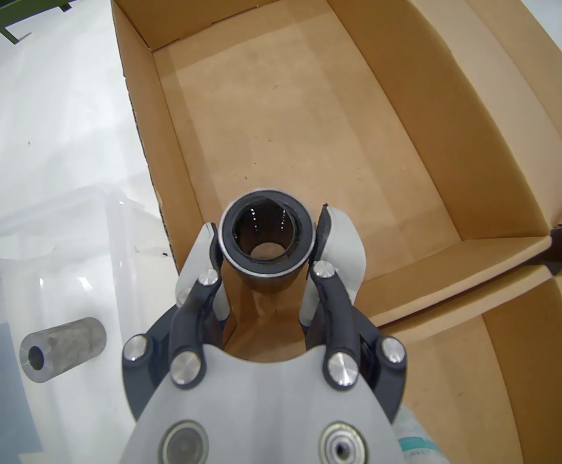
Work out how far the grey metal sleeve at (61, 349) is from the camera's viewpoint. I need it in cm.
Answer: 14.2 centimeters.
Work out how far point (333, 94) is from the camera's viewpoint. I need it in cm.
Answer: 19.4 centimeters.
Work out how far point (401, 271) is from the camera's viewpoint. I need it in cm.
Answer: 16.0 centimeters.
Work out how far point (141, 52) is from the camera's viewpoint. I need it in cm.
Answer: 18.9 centimeters.
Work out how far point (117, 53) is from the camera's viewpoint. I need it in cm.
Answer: 22.9 centimeters.
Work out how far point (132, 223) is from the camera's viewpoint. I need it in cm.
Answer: 10.5 centimeters.
